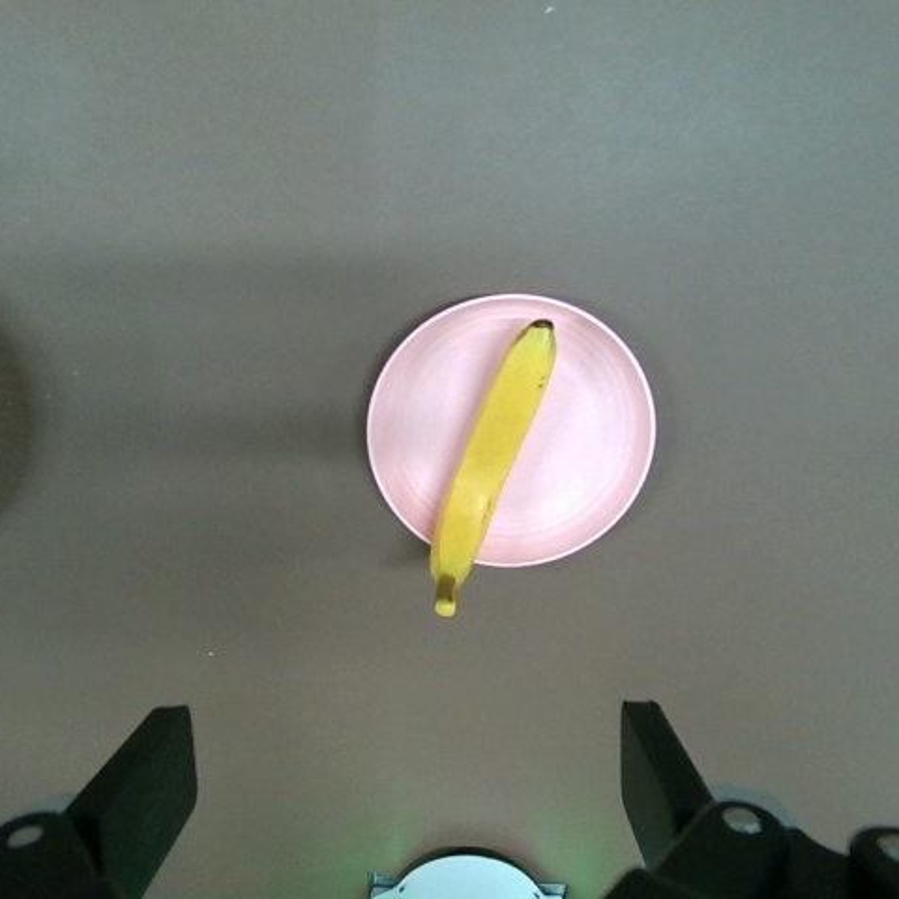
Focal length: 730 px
Q1. Before I go further, how long is the yellow banana? Answer in a sentence.
A1. At its longest, the yellow banana measures roughly 19.4 centimetres.

Q2. Quick check: width of the yellow banana? Answer in a sentence.
A2. To grasp the yellow banana, the gripper must open about 3.6 centimetres.

Q3. Camera distance of the pale pink plate? Answer in a sentence.
A3. Relative to the camera, the pale pink plate sits at a depth of 51.2 centimetres.

Q4. From where this photo was taken, how far away is the yellow banana? Answer in a sentence.
A4. The distance between the lens and the yellow banana is 49.4 centimetres.

